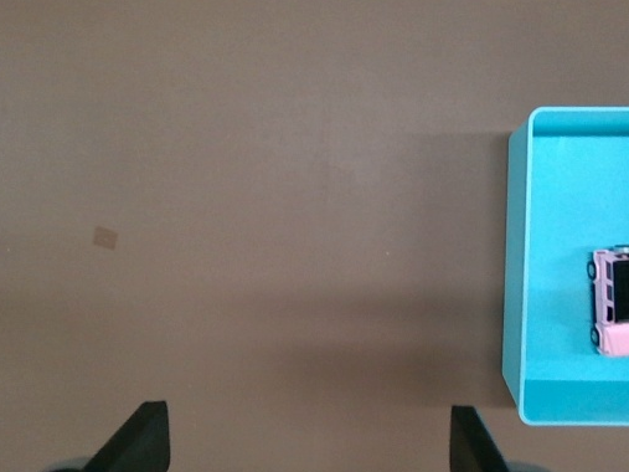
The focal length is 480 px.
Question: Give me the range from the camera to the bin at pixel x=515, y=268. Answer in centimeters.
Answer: About 50.7 cm.

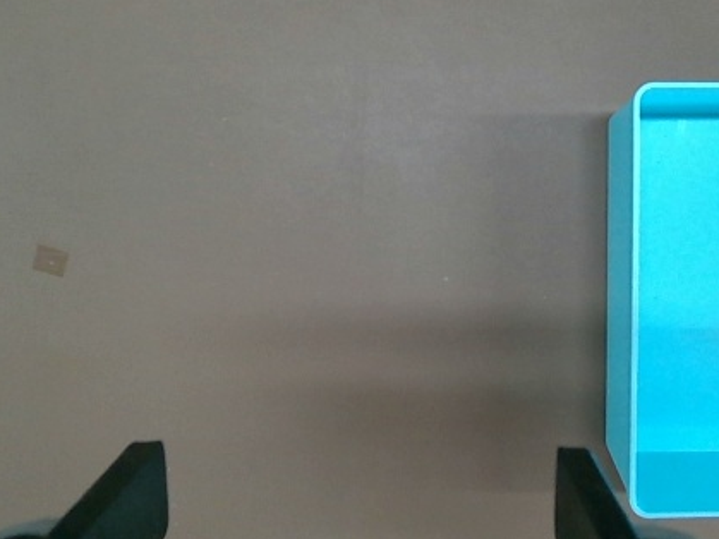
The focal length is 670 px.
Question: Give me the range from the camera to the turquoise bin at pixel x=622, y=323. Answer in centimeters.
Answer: About 50.9 cm.

